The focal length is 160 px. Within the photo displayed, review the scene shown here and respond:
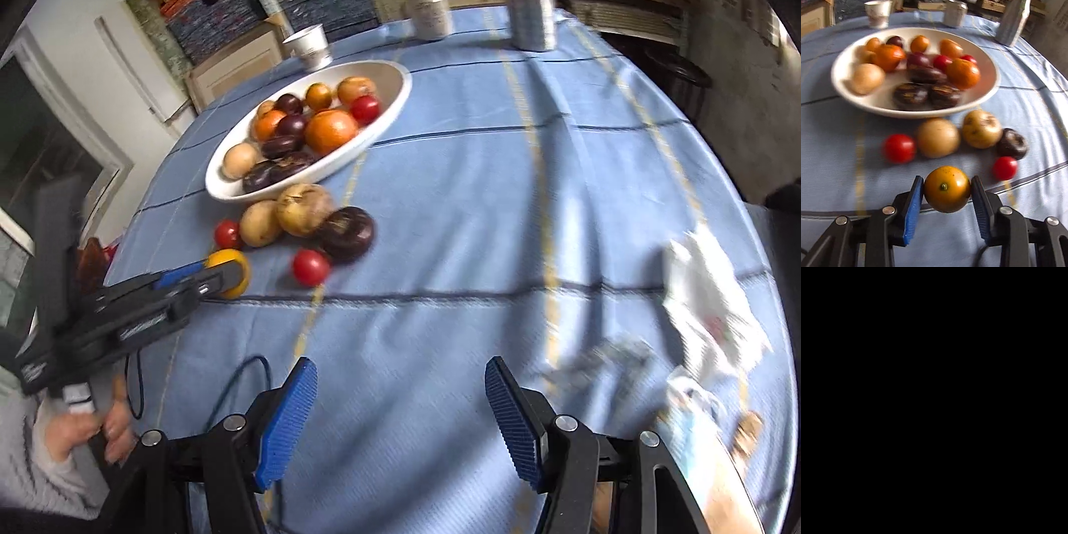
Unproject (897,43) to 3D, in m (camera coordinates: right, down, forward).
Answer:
(-0.065, -0.152, 0.233)

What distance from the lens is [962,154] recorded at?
0.572ft

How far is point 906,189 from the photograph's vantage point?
0.480ft

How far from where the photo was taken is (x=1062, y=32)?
0.897 m

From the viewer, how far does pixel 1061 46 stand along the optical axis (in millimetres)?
986

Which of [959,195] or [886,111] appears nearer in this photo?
[959,195]

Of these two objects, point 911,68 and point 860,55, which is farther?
point 860,55

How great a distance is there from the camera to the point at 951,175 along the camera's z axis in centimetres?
10.9

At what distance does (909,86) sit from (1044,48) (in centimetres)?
173.6

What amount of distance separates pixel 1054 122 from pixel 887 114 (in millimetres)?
273

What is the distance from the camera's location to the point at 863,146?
0.543ft

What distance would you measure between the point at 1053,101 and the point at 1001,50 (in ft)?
0.684

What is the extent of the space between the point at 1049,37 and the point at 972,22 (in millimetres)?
1285

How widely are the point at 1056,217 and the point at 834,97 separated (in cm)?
34.9

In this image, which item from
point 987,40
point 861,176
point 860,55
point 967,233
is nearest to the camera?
point 967,233

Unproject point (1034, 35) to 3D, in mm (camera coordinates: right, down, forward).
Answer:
(1043, -1085, 1229)

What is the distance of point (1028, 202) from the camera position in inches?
5.79

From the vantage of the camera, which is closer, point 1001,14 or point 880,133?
point 880,133

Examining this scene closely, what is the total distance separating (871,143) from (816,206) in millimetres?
96

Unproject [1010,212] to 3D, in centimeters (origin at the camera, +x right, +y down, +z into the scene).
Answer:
(4.0, 4.1, 6.9)

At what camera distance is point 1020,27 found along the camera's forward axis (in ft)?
1.120

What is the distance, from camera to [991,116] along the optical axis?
16.9 cm

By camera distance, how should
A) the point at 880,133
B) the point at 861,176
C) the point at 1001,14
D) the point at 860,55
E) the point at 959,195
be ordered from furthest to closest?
the point at 1001,14, the point at 860,55, the point at 880,133, the point at 861,176, the point at 959,195
